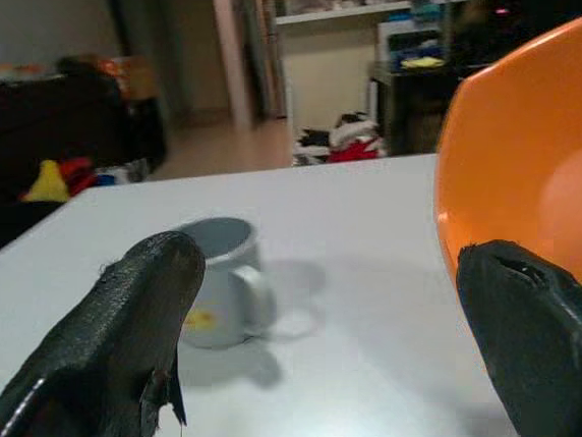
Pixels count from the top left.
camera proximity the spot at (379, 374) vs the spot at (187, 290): the spot at (187, 290)
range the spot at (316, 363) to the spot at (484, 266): 22.7 centimeters
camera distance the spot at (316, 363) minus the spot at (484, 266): 20.6 centimeters
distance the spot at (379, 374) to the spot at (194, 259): 21.3 centimeters
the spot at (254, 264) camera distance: 31.1 centimeters
